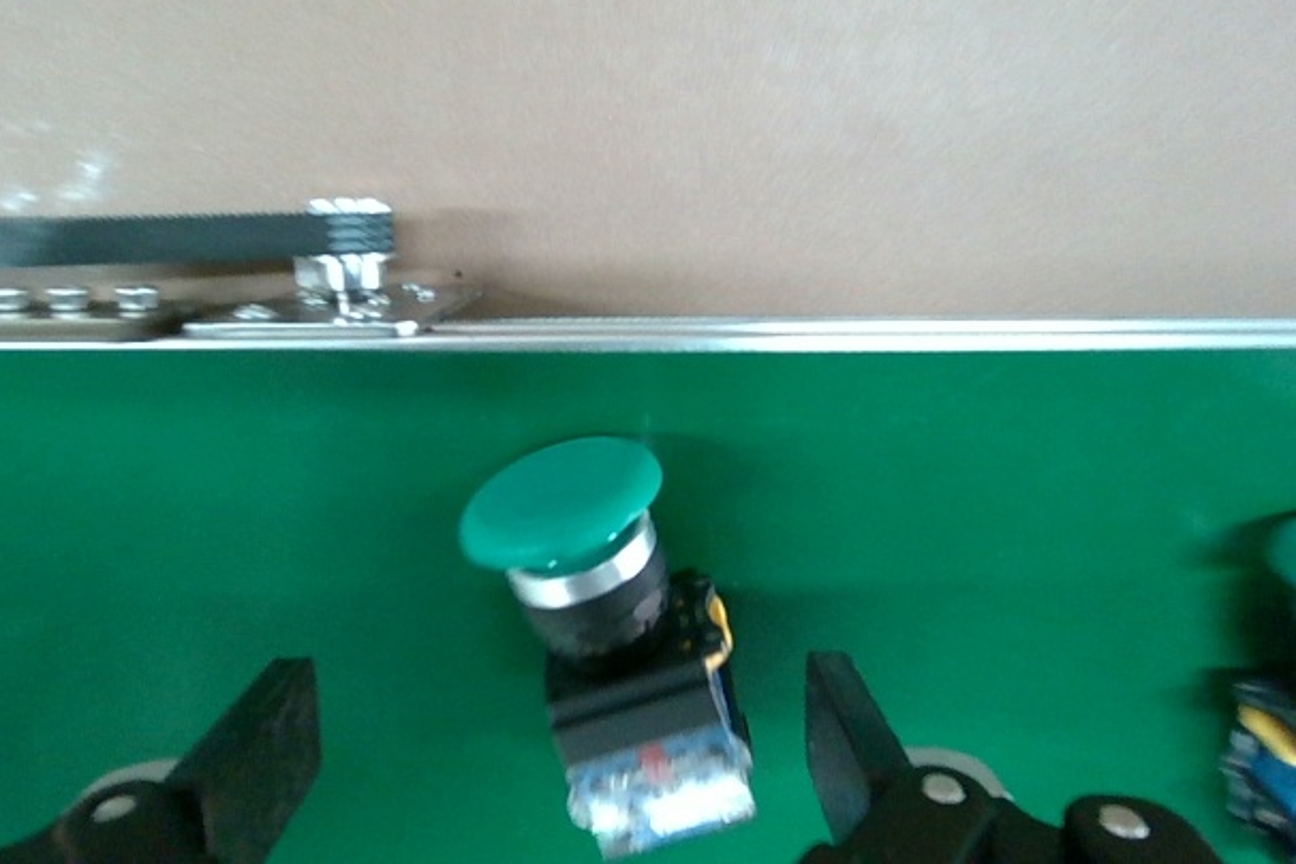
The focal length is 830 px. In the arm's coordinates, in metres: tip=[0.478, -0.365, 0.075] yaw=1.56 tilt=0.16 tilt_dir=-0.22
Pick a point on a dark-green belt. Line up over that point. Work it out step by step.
Dark-green belt: at (184, 522)
Where the gripper would land: (566, 673)
Error right in the picture ≈ -0.083 m
Error up in the picture ≈ 0.025 m
Picture right, in the arm's axes = (cos(yaw), sin(yaw)) = (cos(1.56), sin(1.56)) = (0.011, 1.000)
Picture up, in the arm's axes = (-sin(yaw), cos(yaw)) = (-1.000, 0.011)
Move = error right · picture right + error up · picture up = -0.083 · (0.011, 1.000) + 0.025 · (-1.000, 0.011) = (-0.026, -0.083) m
Target = tip + move = (0.478, -0.365) + (-0.026, -0.083) = (0.452, -0.448) m
Distance to move = √((-0.026)² + (-0.083)²) = 0.087 m
Already lined up (within 0.02 m)? 0.087 ≥ 0.02, so no
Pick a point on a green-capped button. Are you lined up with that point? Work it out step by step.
Green-capped button: at (602, 629)
Where the gripper would land: (566, 673)
Error right in the picture ≈ 0.008 m
Error up in the picture ≈ 0.015 m
Picture right, in the arm's axes = (cos(yaw), sin(yaw)) = (cos(1.56), sin(1.56)) = (0.011, 1.000)
Picture up, in the arm's axes = (-sin(yaw), cos(yaw)) = (-1.000, 0.011)
Move = error right · picture right + error up · picture up = 0.008 · (0.011, 1.000) + 0.015 · (-1.000, 0.011) = (-0.015, 0.008) m
Target = tip + move = (0.478, -0.365) + (-0.015, 0.008) = (0.463, -0.357) m
Distance to move = √((-0.015)² + 0.008²) = 0.017 m
Lined up (within 0.02 m)? 0.017 < 0.02, so yes
